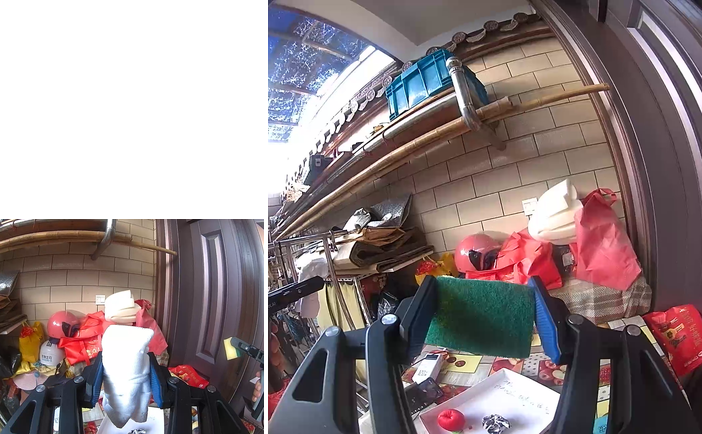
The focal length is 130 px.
Let me know the depth of the white towel near 127,366. (in inches)
Answer: Roughly 3.4 inches.
Which is the closer of the two, the brown door near 221,292 or point 94,414?
Answer: Point 94,414.
How far into the scene is point 228,286, counting from the camera, in inches?
Answer: Roughly 26.7 inches.
Point 18,279 — depth, in inches?
Answer: Roughly 28.1 inches.
Camera distance of point 178,333, in inches?
Answer: Roughly 39.8 inches.
How far is point 127,378 from where the picture was taken, in inches?
Answer: Roughly 3.4 inches.
Say the depth of point 39,285. (in inches)
Answer: Roughly 32.2 inches.
How far apart, point to point, are the brown door near 221,292 and point 127,378, in inches?
Answer: Roughly 38.0 inches.
